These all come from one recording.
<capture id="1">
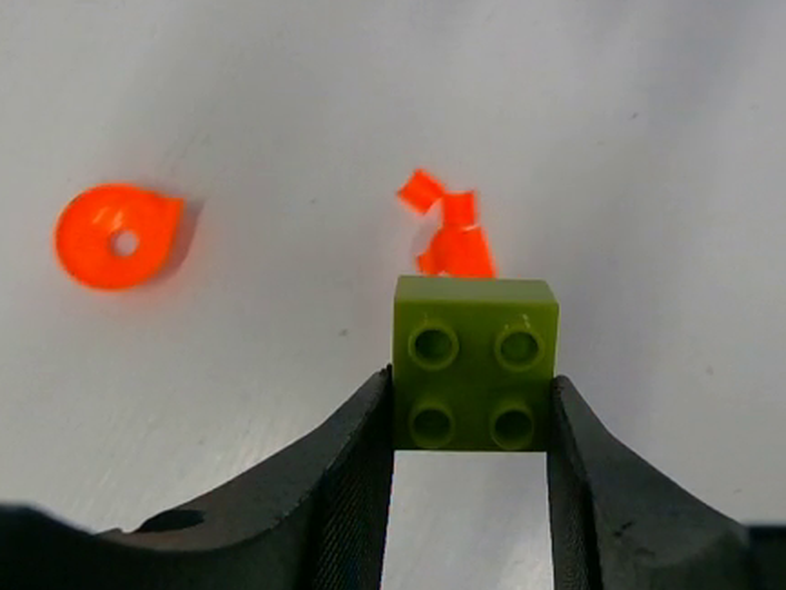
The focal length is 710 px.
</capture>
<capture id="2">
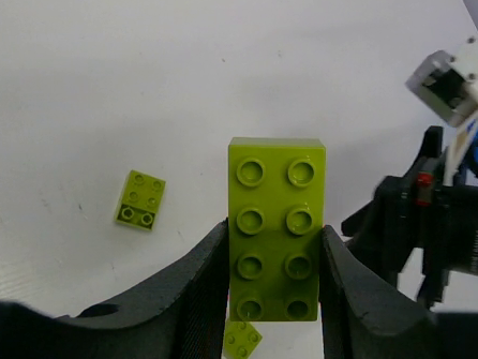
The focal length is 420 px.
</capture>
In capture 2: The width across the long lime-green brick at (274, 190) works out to 30 mm.
